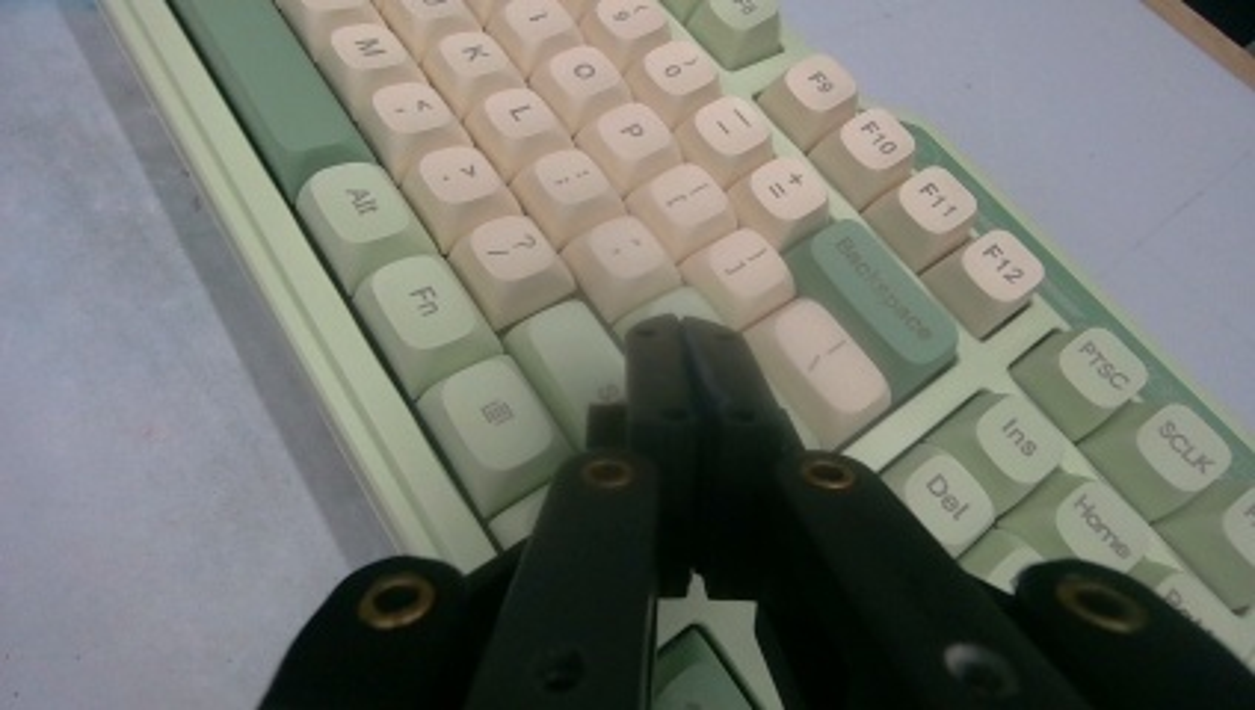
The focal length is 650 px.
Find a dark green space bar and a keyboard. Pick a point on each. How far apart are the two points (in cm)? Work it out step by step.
Dark green space bar: at (303, 131), depth ≈ 11.9 cm
Keyboard: at (507, 176), depth ≈ 12.8 cm
Gap in the image plane ≈ 3.7 cm
Depth gap = 12.8 − 11.9 = 0.9 cm
Total distance = √(gap in the image plane² + depth gap²) = √(3.7² + 0.9²) = 3.8 cm
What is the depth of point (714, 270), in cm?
12.3
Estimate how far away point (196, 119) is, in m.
0.124
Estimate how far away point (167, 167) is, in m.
0.141
